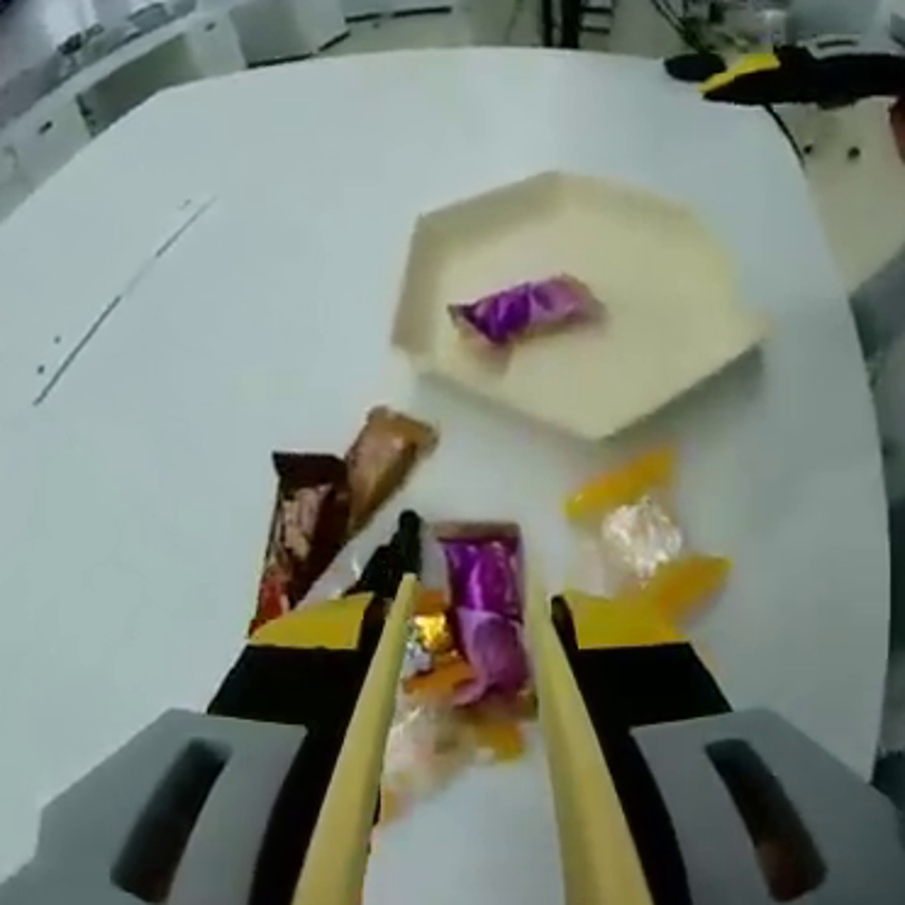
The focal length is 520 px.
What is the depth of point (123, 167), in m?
0.612
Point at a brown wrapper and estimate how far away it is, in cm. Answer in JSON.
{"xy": [311, 513], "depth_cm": 20.9}
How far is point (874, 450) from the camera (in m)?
0.216
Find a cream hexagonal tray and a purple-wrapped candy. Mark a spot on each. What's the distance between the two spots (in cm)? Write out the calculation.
Cream hexagonal tray: at (674, 325), depth ≈ 28.3 cm
Purple-wrapped candy: at (537, 306), depth ≈ 27.9 cm
Difference in the image plane ≈ 8.3 cm
Depth difference = 28.3 − 27.9 = 0.4 cm
Total distance = √(difference in the image plane² + depth difference²) = √(8.3² + 0.4²) = 8.3 cm
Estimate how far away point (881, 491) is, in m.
0.201
